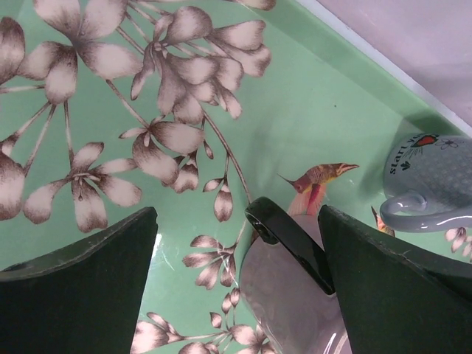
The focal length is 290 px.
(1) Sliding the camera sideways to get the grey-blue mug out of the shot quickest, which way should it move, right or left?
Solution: left
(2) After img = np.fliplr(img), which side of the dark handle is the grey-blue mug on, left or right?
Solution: left
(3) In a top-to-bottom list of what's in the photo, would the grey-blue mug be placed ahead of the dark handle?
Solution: yes
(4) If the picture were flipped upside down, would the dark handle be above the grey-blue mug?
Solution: yes
